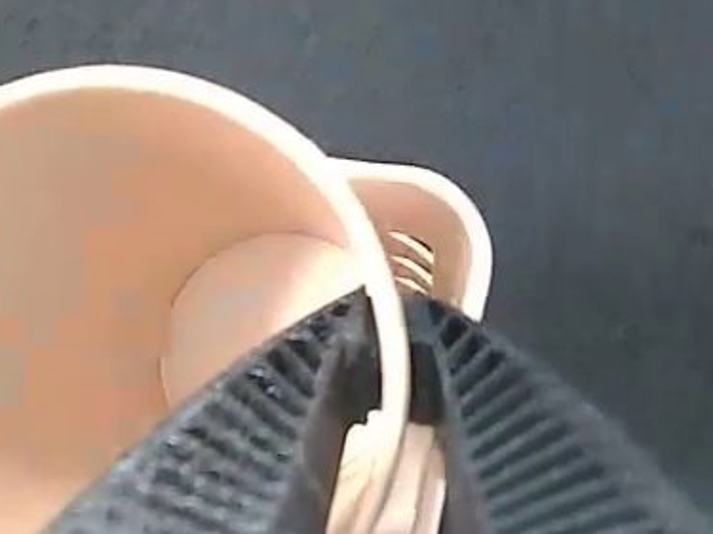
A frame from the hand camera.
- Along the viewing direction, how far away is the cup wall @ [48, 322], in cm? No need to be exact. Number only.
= 17
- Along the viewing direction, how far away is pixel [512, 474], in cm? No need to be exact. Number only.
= 9
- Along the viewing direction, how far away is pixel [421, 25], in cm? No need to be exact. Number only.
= 33
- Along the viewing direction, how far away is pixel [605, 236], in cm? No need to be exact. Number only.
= 30
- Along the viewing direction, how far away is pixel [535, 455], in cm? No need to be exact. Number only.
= 9
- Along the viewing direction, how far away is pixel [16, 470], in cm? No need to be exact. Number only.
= 16
